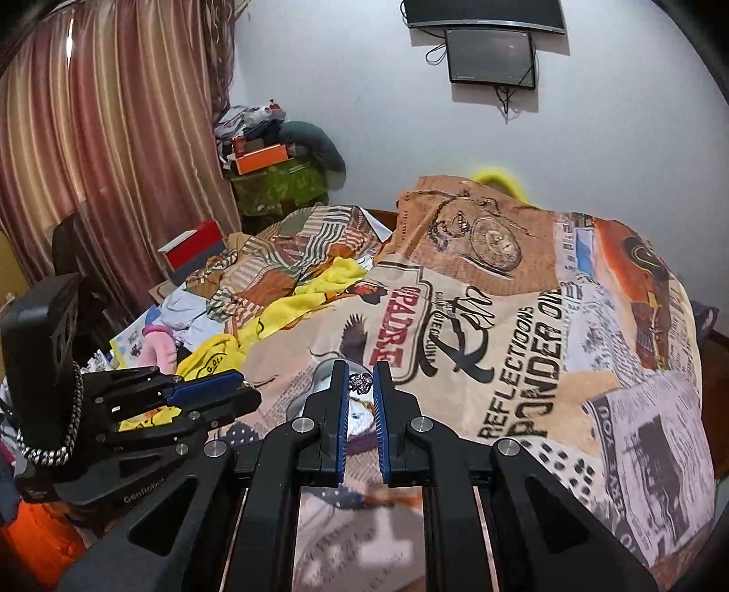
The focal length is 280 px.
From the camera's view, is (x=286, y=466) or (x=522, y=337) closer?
(x=286, y=466)

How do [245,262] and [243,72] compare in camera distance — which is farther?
[243,72]

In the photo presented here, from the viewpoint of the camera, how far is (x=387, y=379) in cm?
10.5

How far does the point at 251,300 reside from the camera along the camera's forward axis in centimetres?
70.3

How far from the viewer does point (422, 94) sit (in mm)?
1097

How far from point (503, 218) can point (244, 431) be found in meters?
0.67

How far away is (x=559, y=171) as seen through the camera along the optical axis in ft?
3.14

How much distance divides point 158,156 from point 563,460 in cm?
200.6

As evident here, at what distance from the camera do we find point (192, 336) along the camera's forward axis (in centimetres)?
63.2

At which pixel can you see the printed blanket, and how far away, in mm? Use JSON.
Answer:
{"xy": [346, 542], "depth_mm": 143}

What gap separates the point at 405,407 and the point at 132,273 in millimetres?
1781

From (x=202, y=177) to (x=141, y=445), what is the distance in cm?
182.4

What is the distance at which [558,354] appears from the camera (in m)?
0.27

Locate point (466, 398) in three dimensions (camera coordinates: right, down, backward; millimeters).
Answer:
(115, 101, -264)

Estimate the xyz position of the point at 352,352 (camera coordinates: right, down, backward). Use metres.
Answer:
(-0.003, 0.061, -0.333)

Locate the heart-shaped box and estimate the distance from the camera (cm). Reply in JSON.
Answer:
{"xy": [318, 378], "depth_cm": 28.8}

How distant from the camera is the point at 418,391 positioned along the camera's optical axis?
0.944 feet

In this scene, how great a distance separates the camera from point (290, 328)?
0.39 meters

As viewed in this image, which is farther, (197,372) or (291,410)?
(197,372)
